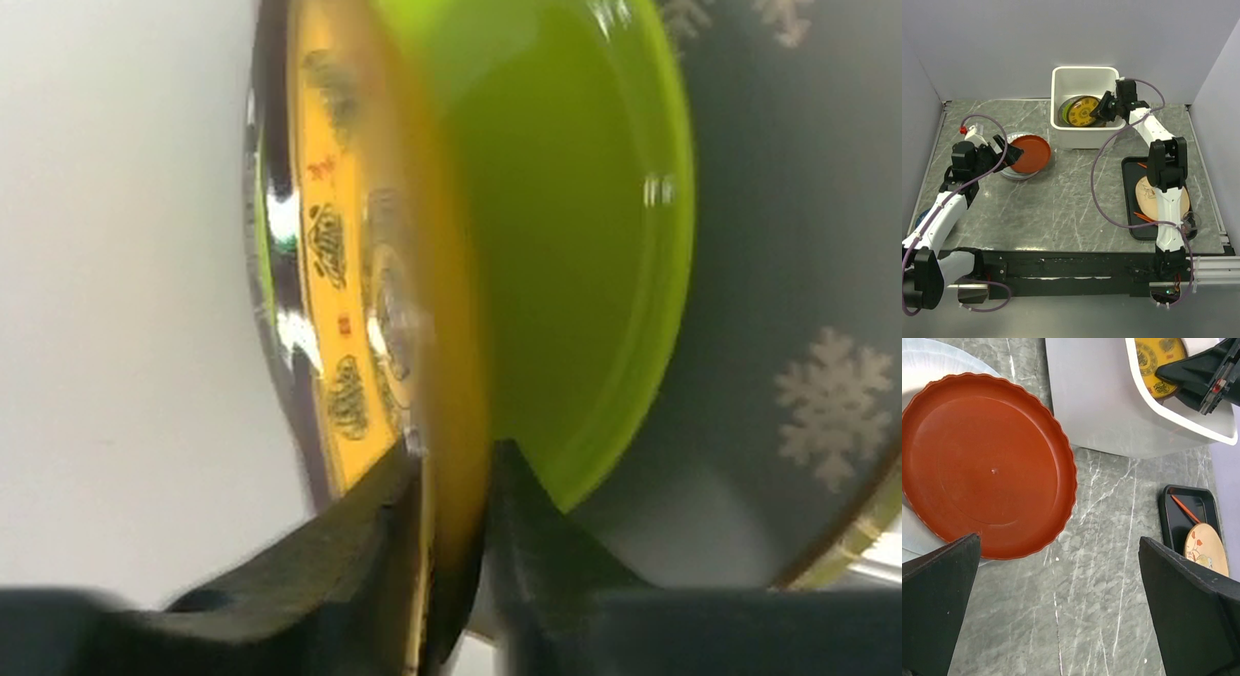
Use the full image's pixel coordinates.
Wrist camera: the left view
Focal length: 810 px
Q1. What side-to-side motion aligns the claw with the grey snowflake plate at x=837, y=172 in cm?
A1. Right 5.9 cm

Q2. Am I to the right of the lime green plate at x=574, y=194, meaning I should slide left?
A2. No

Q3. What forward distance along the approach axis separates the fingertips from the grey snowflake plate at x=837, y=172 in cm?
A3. 1.9 cm

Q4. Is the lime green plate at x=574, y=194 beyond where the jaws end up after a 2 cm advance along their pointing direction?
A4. Yes

